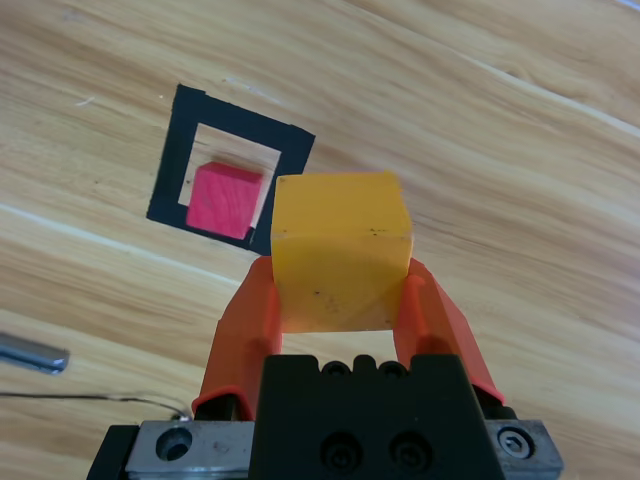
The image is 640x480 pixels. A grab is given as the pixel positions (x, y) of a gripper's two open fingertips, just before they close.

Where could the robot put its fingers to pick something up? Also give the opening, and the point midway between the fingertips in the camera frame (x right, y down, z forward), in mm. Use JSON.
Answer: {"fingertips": [[187, 184], [273, 208]], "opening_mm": 64, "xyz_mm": [-65, -38, 287]}

